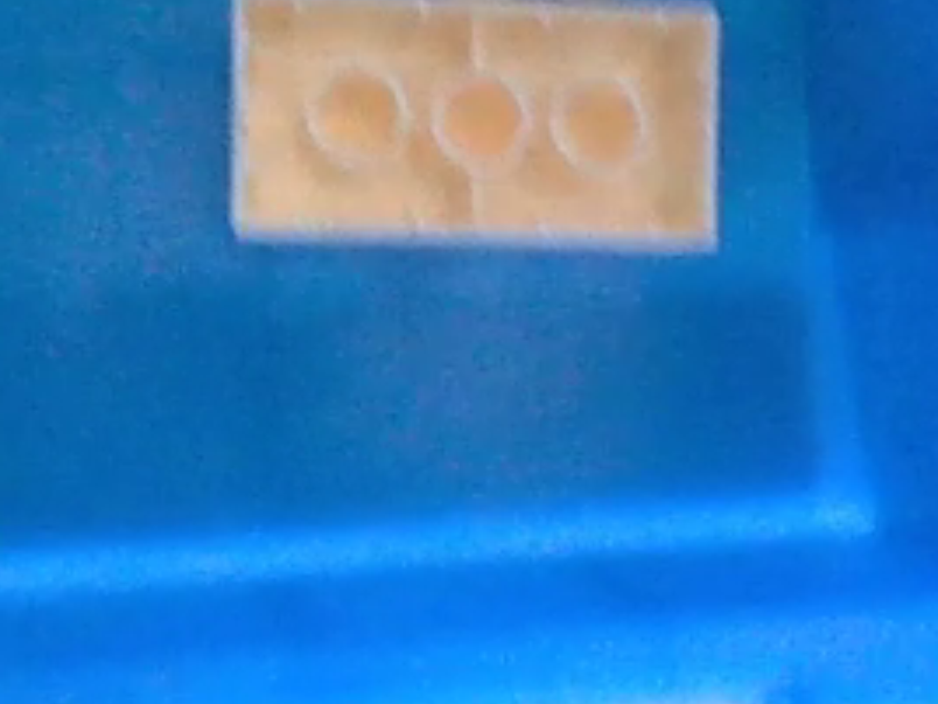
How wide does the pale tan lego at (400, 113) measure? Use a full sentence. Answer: The pale tan lego at (400, 113) has a width of 3.1 cm.
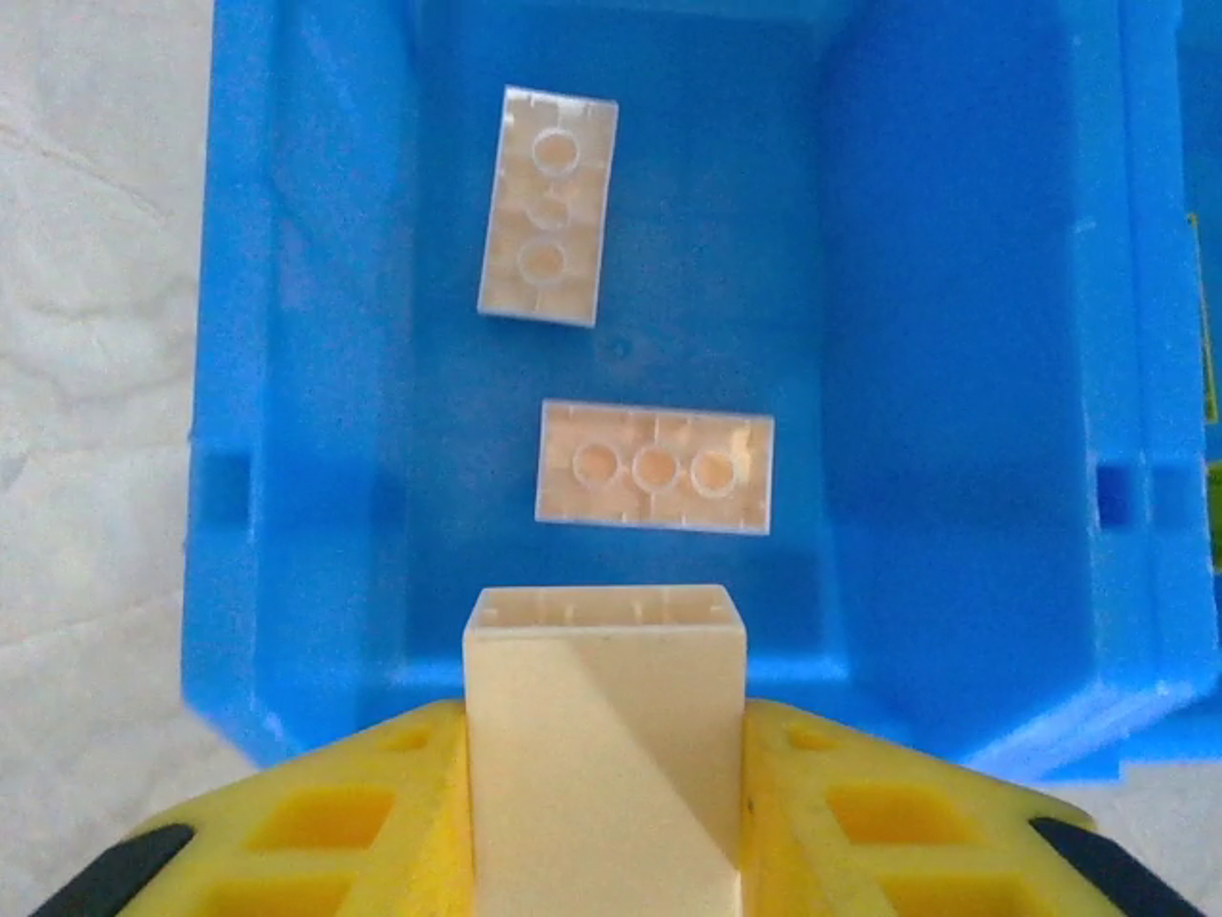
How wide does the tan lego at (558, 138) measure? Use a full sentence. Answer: The tan lego at (558, 138) has a width of 3.1 cm.
